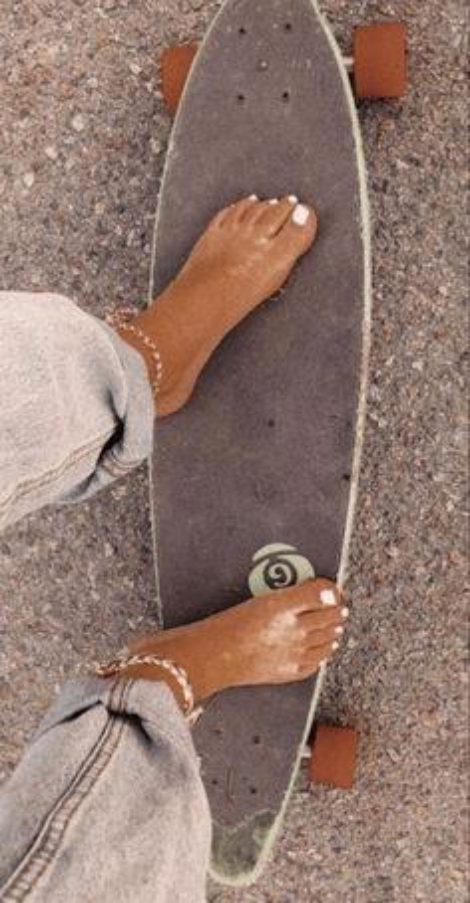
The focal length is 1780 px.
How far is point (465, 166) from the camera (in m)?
1.785
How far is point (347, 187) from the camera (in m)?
1.727
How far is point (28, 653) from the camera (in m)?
1.985
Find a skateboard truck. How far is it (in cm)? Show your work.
Position in the image: (361, 66)
Opposite edges: (160, 74), (405, 58)
Apparent span = √((405 - 160)² + (74 - 58)²) = 246 px
Actual span ≈ 24.0 cm
Distance = focal length · actual span / apparent span = 1780 · 24.0 / 246 = 173.7 cm
